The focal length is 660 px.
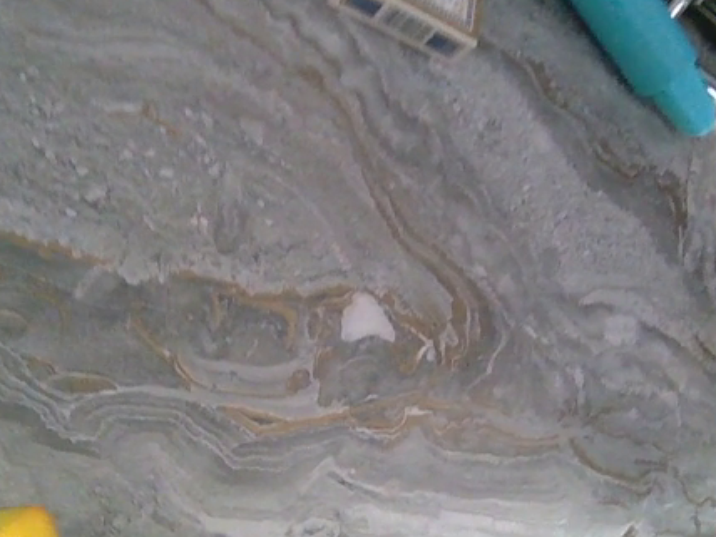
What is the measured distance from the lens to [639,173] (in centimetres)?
32.6

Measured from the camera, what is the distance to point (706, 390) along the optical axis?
12.45 inches

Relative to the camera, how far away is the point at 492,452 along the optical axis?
246mm

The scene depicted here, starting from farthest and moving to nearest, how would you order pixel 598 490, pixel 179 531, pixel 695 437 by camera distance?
pixel 695 437 → pixel 598 490 → pixel 179 531

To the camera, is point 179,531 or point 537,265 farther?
point 537,265

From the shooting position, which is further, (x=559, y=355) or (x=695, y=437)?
(x=695, y=437)

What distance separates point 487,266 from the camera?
0.264 metres

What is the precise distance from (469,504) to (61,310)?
0.153 m

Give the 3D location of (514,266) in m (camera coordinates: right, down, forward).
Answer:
(0.065, -0.001, 0.272)

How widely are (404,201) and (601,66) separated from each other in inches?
5.98

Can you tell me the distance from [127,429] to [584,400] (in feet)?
0.607

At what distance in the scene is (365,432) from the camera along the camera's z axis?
222 mm

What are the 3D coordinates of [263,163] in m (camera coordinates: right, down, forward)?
(-0.032, -0.036, 0.226)

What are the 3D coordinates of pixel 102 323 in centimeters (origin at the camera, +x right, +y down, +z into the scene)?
(-7.3, 1.6, 19.0)

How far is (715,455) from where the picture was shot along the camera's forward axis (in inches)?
12.14

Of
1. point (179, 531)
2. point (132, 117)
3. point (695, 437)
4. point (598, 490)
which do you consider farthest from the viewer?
point (695, 437)

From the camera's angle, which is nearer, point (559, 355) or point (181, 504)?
point (181, 504)

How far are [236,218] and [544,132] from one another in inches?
6.12

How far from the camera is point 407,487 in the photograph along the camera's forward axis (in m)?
0.225

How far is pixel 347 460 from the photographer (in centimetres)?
21.6

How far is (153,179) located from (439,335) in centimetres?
11.5

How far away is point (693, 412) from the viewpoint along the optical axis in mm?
308

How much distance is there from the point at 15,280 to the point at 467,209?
0.539 ft
